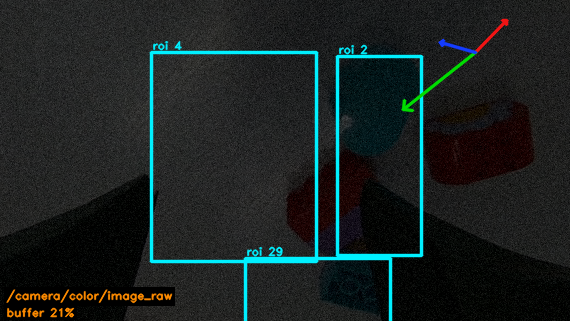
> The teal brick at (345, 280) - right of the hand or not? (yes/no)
yes
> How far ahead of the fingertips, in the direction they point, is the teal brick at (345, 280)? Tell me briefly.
Close to 0.4 inches.
